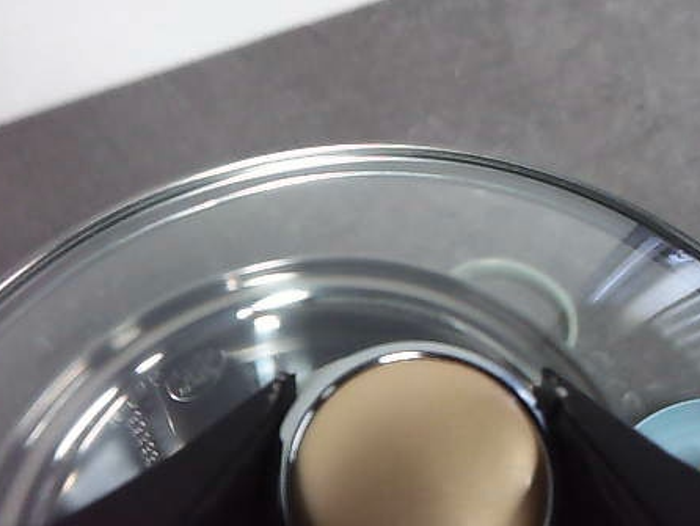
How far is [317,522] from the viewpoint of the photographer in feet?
0.32

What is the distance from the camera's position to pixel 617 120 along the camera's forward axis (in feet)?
2.02

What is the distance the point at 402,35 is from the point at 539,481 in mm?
668

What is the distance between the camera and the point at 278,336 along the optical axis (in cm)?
20.3

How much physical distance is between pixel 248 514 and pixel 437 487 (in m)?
0.03

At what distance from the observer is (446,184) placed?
0.703ft

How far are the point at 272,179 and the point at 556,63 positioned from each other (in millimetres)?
542

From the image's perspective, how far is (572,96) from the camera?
639 mm

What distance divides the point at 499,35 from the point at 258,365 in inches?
23.59

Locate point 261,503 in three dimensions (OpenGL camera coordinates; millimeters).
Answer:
(-13, -36, -108)

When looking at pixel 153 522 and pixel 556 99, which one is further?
pixel 556 99

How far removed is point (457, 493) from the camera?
3.79 inches

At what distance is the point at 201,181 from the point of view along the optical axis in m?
0.21

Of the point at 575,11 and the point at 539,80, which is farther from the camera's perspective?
the point at 575,11

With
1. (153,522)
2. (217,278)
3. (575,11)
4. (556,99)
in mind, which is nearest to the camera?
(153,522)

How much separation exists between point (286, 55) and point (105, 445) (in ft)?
1.84

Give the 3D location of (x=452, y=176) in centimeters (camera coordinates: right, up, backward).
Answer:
(3.1, 2.6, -21.2)

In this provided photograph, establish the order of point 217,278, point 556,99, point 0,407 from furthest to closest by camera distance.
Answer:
1. point 556,99
2. point 217,278
3. point 0,407

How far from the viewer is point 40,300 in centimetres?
19.3

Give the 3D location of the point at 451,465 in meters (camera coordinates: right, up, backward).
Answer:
(0.014, -0.028, -0.098)

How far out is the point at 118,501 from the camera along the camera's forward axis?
3.51 inches

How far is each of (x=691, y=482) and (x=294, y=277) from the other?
0.14m

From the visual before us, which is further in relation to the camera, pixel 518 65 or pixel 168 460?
pixel 518 65
